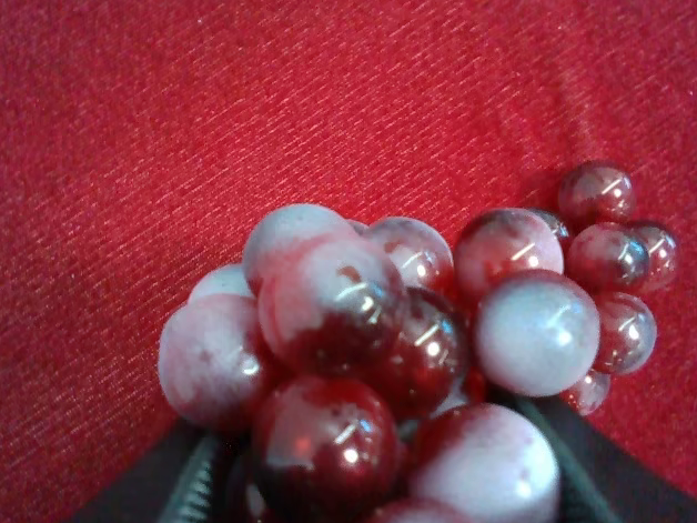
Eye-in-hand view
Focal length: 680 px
Say the depth of the spot at pixel (23, 273).
=> 0.163 meters
Determine the distance from the spot at pixel (551, 354) to the grapes at (357, 328).
=> 0.027 meters
For this image, determine the depth of the grapes at (357, 328).
=> 0.084 meters
Estimate how far from the lens the spot at pixel (507, 434) is.
=> 0.081 meters
which is deeper the spot at pixel (21, 480) or the spot at pixel (551, 354)
=> The spot at pixel (21, 480)
what is distance of the spot at pixel (424, 159) to the camera
=> 0.175 meters
How far from the camera would you say the spot at pixel (523, 493) is?
=> 0.075 meters
Find the distance between the spot at pixel (434, 439) and the camera.
=> 0.085 meters
